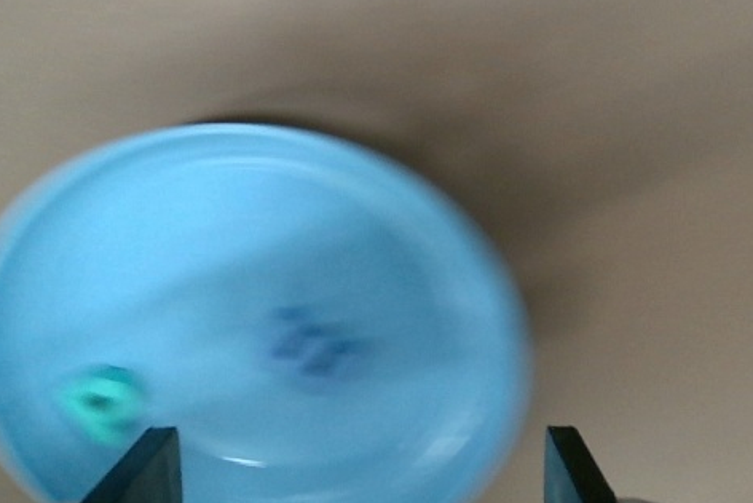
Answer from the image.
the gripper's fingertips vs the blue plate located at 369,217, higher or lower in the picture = lower
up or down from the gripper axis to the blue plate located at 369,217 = up
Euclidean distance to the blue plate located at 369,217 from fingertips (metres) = 0.082
